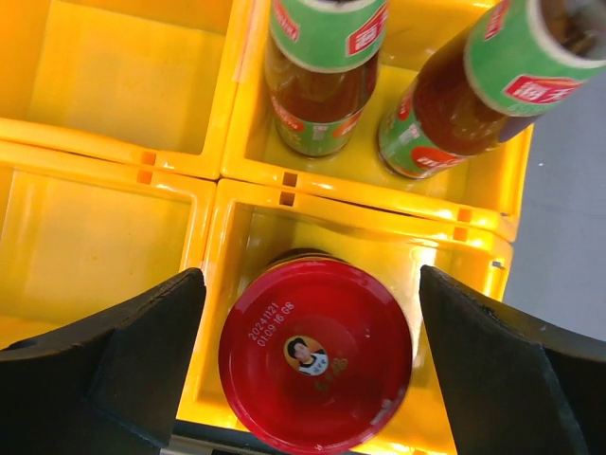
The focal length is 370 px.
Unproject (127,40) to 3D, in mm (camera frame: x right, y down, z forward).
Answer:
(-126, -131, 255)

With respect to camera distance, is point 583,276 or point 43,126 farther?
point 583,276

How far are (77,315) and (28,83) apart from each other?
160 millimetres

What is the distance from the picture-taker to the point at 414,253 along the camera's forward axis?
0.850ft

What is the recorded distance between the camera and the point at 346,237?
10.11 inches

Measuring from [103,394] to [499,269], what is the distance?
0.214 m

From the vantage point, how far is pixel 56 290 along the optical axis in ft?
0.824

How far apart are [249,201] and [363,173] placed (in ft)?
0.343

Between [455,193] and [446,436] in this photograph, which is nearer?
[446,436]

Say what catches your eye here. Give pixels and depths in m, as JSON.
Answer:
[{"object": "red jar", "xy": [315, 355], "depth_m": 0.121}, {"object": "sauce bottles", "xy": [322, 86], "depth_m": 0.143}, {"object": "tray", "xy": [94, 237], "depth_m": 0.252}]

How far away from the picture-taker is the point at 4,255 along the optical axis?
250 millimetres

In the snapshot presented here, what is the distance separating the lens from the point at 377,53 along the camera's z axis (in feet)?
0.448

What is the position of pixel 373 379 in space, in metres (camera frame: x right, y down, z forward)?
(0.022, 0.050, 0.122)

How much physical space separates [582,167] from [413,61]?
14.7 centimetres

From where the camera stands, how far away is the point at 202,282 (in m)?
0.147

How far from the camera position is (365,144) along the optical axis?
259mm

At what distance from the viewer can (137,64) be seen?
255 millimetres

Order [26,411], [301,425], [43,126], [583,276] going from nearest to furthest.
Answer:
[26,411]
[301,425]
[43,126]
[583,276]
